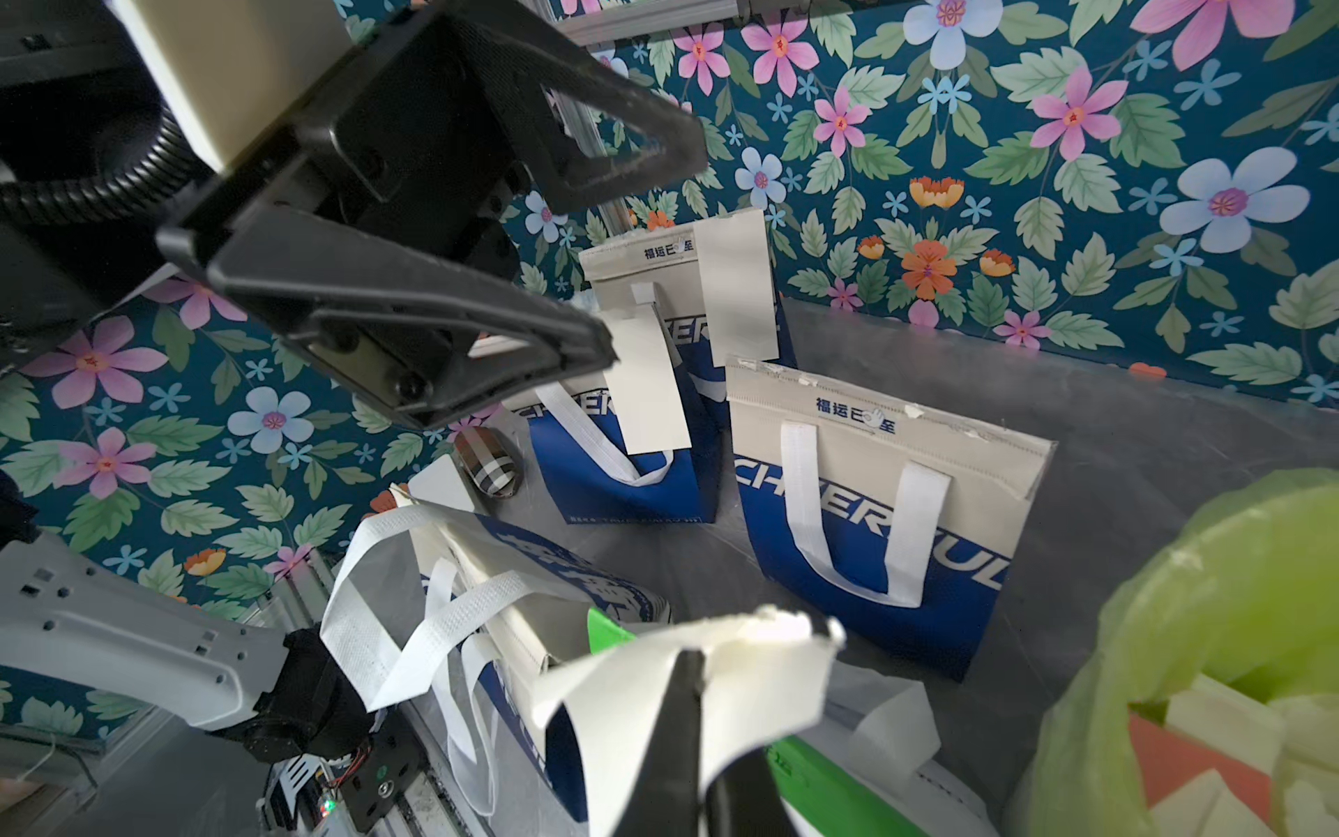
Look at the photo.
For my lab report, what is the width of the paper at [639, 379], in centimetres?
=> 6.5 centimetres
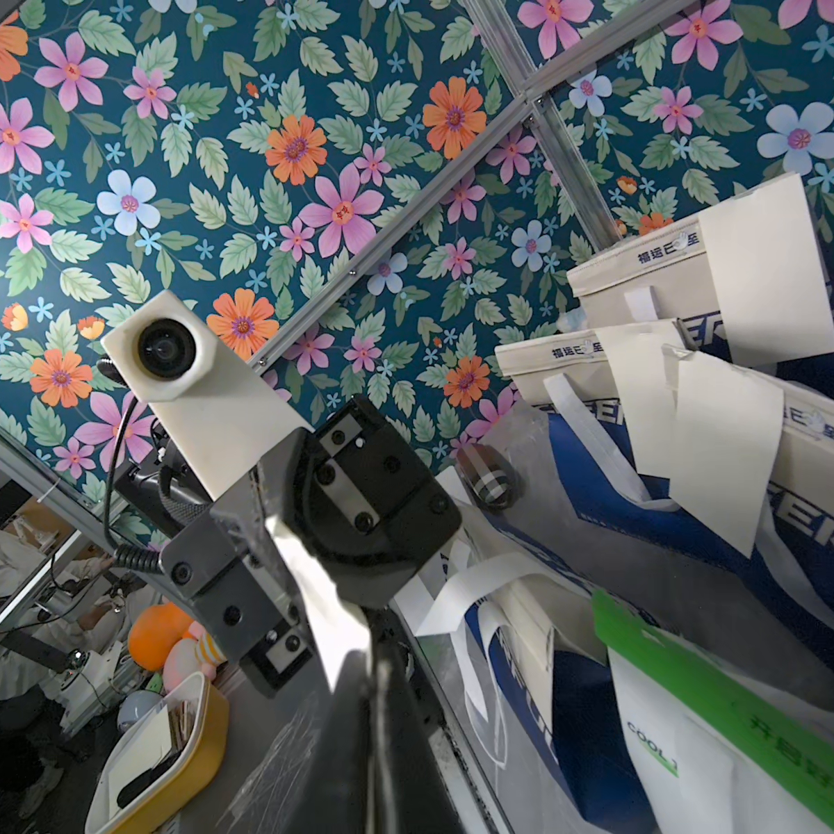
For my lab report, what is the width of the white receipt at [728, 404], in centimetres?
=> 7.0 centimetres
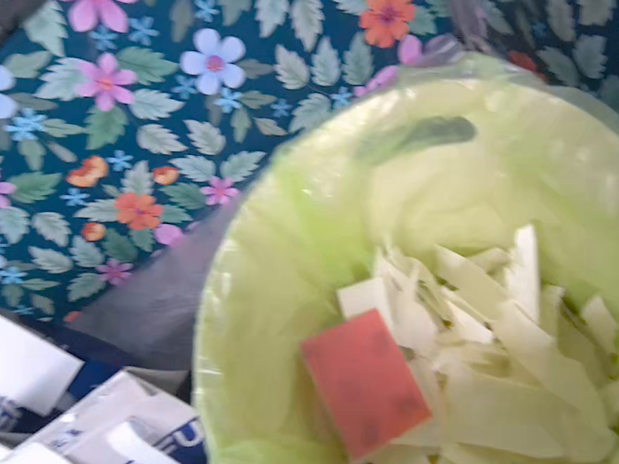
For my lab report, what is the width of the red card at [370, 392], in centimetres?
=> 6.8 centimetres
